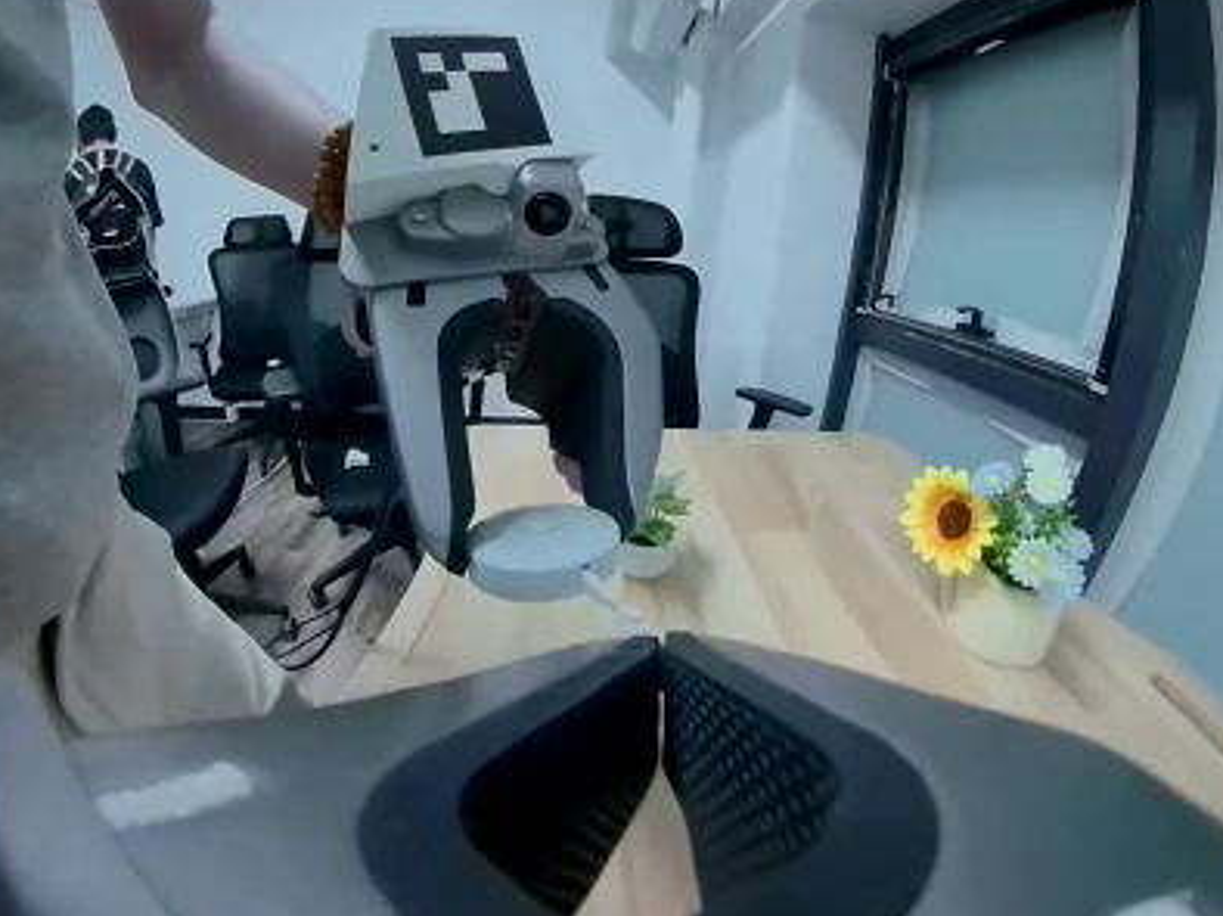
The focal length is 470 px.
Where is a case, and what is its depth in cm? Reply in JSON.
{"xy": [538, 544], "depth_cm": 14.0}
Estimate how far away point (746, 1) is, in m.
1.32
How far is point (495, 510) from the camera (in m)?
0.53
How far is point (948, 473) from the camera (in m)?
0.38
